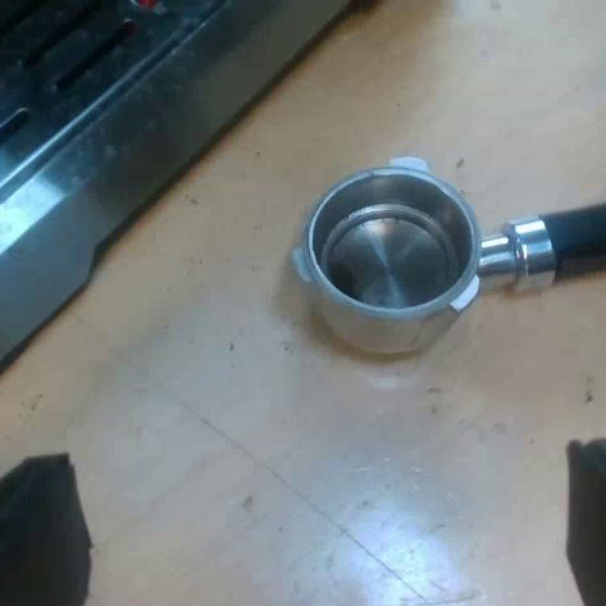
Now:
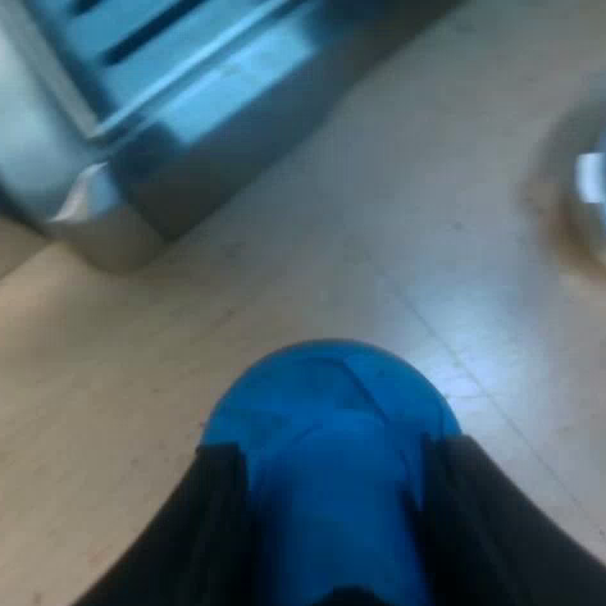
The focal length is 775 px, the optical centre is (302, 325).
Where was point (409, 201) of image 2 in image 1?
[185, 334]
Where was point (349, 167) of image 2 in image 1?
[127, 316]
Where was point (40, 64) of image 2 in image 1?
out of view
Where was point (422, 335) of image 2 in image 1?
[216, 446]
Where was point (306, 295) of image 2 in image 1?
[103, 432]
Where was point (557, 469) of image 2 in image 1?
[364, 545]
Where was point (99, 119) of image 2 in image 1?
out of view
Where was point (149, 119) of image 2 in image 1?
out of view
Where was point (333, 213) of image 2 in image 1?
[119, 356]
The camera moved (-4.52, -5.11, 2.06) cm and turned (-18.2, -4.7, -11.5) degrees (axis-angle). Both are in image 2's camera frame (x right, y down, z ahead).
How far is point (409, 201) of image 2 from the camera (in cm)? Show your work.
In image 1: (185, 334)
Lens distortion: small
Corrected for the turn = (185, 334) rotated by (18.2, 4.7, 11.5) degrees = (271, 64)
Parallax in x = 271 − 409 = -138 px
Pixels from centre = 271 − 302 = -31 px
Depth = (focal length × move right − pixels from centre × move ahead) ÷ parallax = (775 × (-4.52) − (-31) × 2.06) ÷ (-138) = (-3503 − (-63.86)) ÷ (-138) = -3439.14 ÷ (-138) = 24.9 cm
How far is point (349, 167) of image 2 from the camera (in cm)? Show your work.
In image 1: (127, 316)
Lens distortion: small
Corrected for the turn = (127, 316) rotated by (18.2, 4.7, 11.5) degrees = (215, 33)
Parallax in x = 215 − 349 = -134 px
Pixels from centre = 215 − 302 = -87 px
Depth = (focal length × move right − pixels from centre × move ahead) ÷ parallax = (775 × (-4.52) − (-87) × 2.06) ÷ (-134) = (-3503 − (-179.22)) ÷ (-134) = -3323.78 ÷ (-134) = 24.8 cm
